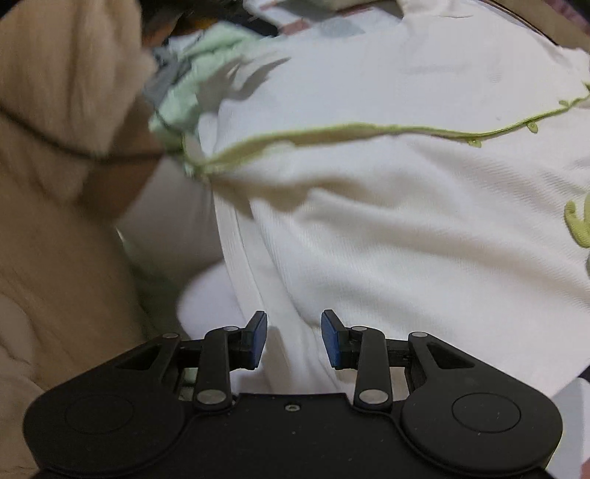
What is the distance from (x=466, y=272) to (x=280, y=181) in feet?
0.529

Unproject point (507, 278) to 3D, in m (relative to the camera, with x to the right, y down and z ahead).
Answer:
(0.167, 0.019, 0.164)

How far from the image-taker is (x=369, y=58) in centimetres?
30.8

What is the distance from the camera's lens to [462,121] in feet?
0.741

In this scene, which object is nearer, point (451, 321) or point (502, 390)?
point (502, 390)

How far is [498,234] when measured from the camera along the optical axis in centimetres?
17.3

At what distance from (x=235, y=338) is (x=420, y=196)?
177mm

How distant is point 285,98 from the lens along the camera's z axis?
31.1 cm

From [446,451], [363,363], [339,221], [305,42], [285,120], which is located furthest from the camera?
[305,42]

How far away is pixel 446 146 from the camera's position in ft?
0.690

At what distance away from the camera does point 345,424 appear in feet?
0.162

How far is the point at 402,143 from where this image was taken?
0.222 metres

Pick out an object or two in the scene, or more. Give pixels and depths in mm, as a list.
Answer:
- white garment (406, 239): 186 mm

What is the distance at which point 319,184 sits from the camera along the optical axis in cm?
21.4

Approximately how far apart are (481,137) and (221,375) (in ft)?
0.988

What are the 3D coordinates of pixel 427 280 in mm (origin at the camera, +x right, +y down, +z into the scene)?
(95, 18, 174)

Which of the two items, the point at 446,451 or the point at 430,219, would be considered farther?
the point at 430,219
